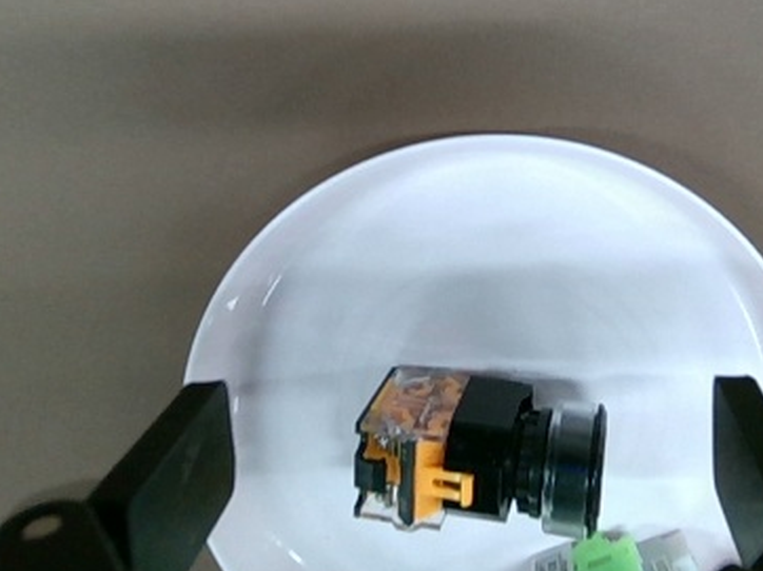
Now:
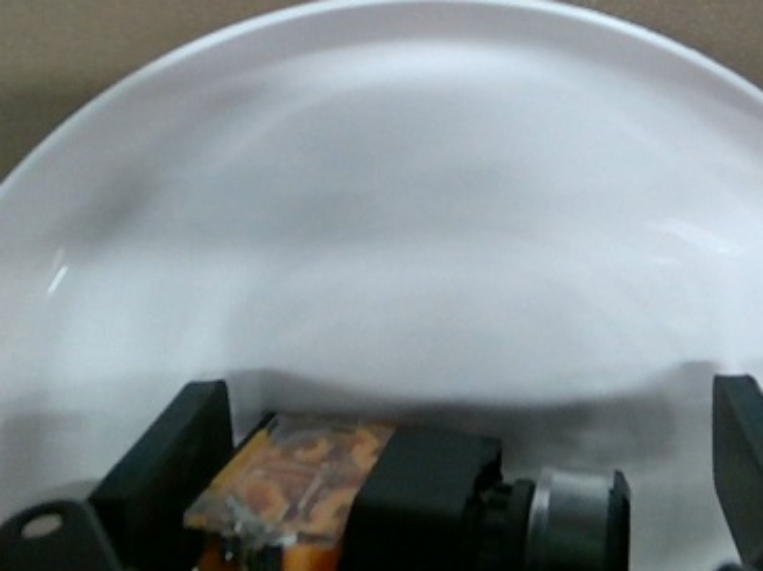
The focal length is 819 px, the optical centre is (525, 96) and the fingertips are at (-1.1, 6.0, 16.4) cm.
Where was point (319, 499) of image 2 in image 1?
[431, 417]
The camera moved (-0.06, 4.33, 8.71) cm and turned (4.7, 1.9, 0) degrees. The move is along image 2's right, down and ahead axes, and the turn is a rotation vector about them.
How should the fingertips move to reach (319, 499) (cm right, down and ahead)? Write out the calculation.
Match in image 1: (431, 417)
Lens distortion: small
Corrected for the turn = (431, 417) rotated by (-4.7, -1.9, 0) degrees = (399, 499)
Shift in x = 399 - 319 = 80 px
Pixels from centre = 399 - 525 = -126 px
Depth = (focal length × move right - pixels from centre × move ahead) / shift = (819 × (-0.06) - (-126) × 8.71) / 80 = (-49.14 - (-1097.46)) / 80 = 1048.32 / 80 = 13.1 cm
Right of the camera = (x - centre x) × depth / focal length = (319 - 525) × 13.1 / 819 = -3.3 cm
Down from the camera = (y - centre y) × depth / focal length = (499 - 96) × 13.1 / 819 = 6.4 cm
From the fingertips = (right, down, depth) - fingertips = (-3.3, 6.4, 13.1) - (-1.1, 6.0, 16.4) = (-2.2, 0.4, -3.3) cm
Is that point where the fingertips would close? maybe
